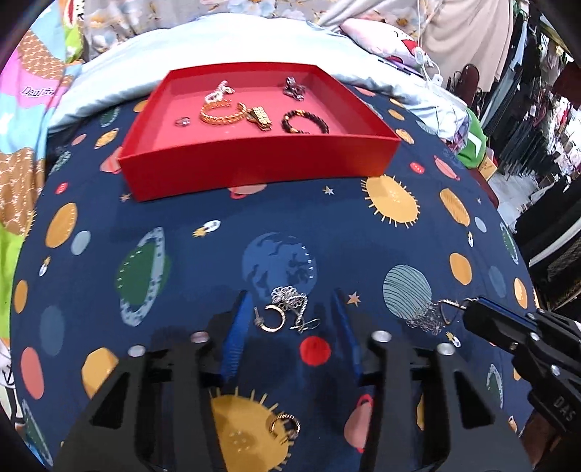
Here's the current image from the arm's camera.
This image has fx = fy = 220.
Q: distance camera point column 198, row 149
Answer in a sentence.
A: The picture puts point column 198, row 149 at a depth of 136mm.
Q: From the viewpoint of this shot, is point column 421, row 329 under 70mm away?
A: No.
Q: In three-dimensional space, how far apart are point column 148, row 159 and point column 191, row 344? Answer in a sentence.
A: The distance from point column 148, row 159 to point column 191, row 344 is 126mm.
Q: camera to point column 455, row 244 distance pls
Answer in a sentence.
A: Point column 455, row 244 sits 190mm from the camera.
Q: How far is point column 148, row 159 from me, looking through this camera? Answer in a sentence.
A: Point column 148, row 159 has a depth from the camera of 127mm.
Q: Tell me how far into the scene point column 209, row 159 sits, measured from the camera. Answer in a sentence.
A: Relative to the camera, point column 209, row 159 sits at a depth of 146mm.
